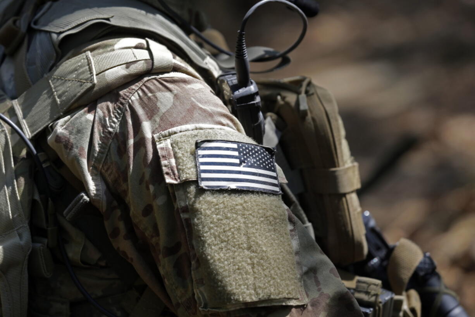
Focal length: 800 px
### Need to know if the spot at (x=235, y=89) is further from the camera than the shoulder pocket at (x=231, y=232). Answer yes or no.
yes

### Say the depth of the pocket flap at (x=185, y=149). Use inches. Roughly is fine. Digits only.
29

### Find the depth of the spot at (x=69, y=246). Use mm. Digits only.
819

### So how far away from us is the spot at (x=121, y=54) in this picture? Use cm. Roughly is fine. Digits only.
80

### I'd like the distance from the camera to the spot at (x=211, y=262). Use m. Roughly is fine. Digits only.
0.72

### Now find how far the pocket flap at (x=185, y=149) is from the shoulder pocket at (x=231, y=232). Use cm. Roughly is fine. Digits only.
9

